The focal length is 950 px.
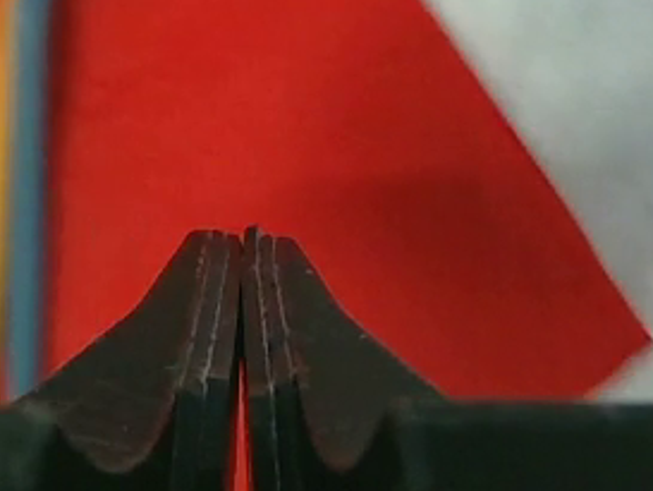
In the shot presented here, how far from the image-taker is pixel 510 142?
188mm

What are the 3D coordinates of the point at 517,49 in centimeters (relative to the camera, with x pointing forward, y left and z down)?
(18.5, -3.7, -3.9)

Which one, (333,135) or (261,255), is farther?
(333,135)

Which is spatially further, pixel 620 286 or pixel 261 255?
pixel 620 286

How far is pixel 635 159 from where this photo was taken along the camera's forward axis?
0.189m

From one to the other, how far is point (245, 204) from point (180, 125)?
21 mm

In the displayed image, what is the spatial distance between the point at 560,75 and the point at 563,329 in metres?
0.052

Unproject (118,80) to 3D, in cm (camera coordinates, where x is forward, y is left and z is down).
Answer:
(19.5, 4.4, -3.5)

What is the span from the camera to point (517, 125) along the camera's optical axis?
7.48 inches

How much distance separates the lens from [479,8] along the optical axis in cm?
18.4

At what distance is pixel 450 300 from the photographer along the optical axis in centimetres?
19.9

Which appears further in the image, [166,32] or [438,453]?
[166,32]

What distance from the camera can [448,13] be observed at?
0.607ft

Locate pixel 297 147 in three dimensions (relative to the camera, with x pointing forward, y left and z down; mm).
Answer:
(193, 6, -20)

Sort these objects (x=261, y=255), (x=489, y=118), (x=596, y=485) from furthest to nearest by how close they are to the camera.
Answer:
1. (x=489, y=118)
2. (x=261, y=255)
3. (x=596, y=485)

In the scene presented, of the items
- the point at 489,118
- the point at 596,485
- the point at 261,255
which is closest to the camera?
the point at 596,485

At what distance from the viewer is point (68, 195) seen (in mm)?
205

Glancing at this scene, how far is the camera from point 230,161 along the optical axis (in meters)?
0.196

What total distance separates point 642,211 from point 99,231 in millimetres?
113

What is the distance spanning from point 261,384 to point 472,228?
0.111 meters

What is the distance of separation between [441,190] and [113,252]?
7.3 centimetres

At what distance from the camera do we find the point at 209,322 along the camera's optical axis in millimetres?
103
